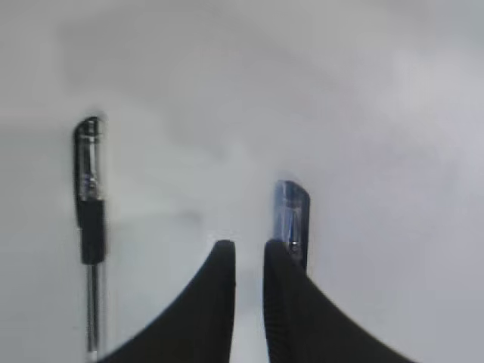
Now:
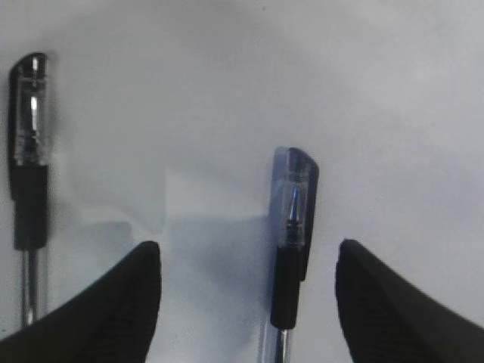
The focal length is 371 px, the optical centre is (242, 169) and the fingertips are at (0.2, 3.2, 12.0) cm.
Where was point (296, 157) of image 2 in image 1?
[290, 188]
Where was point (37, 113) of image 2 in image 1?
[94, 160]
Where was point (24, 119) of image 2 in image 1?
[85, 166]
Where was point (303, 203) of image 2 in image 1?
[298, 224]
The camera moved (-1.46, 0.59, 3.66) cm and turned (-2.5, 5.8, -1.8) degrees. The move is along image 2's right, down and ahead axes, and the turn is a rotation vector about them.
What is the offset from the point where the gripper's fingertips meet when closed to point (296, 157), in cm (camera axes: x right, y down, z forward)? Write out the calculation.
In image 1: (290, 188)
Lens distortion: small
Corrected for the turn = (290, 188) rotated by (2.5, -5.8, 1.8) degrees = (252, 173)
Parallax in x = 252 - 296 = -44 px
Pixels from centre = 252 - 242 = 10 px
Depth = (focal length · move right - pixels from centre · move ahead) / parallax = (371 · (-1.46) - 10 · 3.66) / (-44) = (-541.66 - 36.6) / (-44) = -578.26 / (-44) = 13.1 cm
Right of the camera = (x - centre x) · depth / focal length = (296 - 242) · 13.1 / 371 = 1.9 cm
Down from the camera = (y - centre y) · depth / focal length = (157 - 169) · 13.1 / 371 = -0.4 cm
From the fingertips = (right, down, depth) - fingertips = (1.9, -0.4, 13.1) - (0.2, 3.2, 12.0) = (1.7, -3.6, 1.1) cm
Is that point where the fingertips would close? no
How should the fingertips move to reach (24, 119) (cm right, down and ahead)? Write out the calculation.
In image 1: (85, 166)
Lens distortion: small
Corrected for the turn = (85, 166) rotated by (2.5, -5.8, 1.8) degrees = (39, 143)
Parallax in y = 143 - 119 = 24 px
Pixels from centre = 143 - 169 = -26 px
Depth = (focal length · move down - pixels from centre · move ahead) / parallax = (371 · 0.59 - (-26) · 3.66) / 24 = (218.89 - (-95.16)) / 24 = 314.05 / 24 = 13.1 cm
Right of the camera = (x - centre x) · depth / focal length = (24 - 242) · 13.1 / 371 = -7.7 cm
Down from the camera = (y - centre y) · depth / focal length = (119 - 169) · 13.1 / 371 = -1.8 cm
From the fingertips = (right, down, depth) - fingertips = (-7.7, -1.8, 13.1) - (0.2, 3.2, 12.0) = (-7.9, -5.0, 1.1) cm
Is that point where the fingertips would close? no
